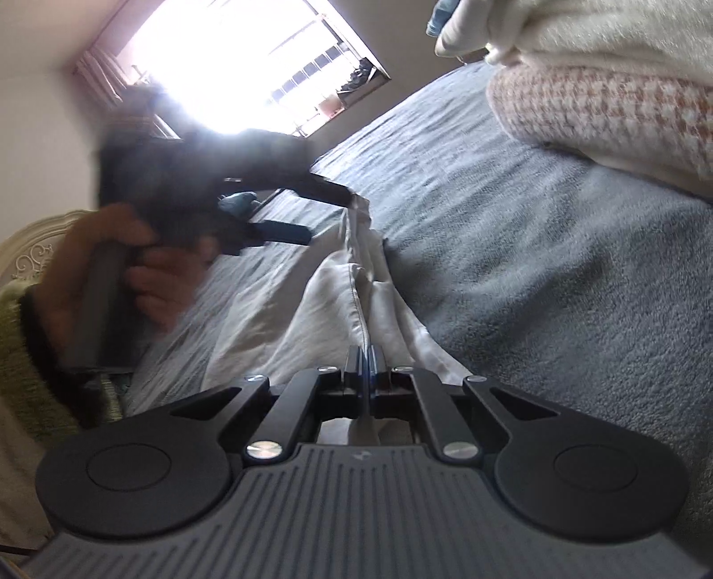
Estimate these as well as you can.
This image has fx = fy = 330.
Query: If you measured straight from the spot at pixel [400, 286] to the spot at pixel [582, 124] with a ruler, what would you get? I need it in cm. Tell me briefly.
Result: Around 18.1 centimetres.
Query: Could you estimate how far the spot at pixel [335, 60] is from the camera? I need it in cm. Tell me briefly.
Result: About 244.4 centimetres.
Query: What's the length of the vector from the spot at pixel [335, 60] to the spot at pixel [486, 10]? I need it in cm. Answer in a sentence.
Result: My estimate is 285.4 centimetres.
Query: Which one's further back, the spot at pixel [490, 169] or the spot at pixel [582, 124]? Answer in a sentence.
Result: The more distant is the spot at pixel [490, 169].
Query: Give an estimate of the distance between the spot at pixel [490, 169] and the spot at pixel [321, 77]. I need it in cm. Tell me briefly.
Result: Around 278.1 centimetres.
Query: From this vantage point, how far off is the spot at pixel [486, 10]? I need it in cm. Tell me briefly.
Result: Around 16.0 centimetres.
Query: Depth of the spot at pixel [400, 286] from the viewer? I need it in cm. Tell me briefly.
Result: Maybe 25.6 centimetres.
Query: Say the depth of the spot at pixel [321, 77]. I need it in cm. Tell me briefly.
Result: Maybe 251.6 centimetres.
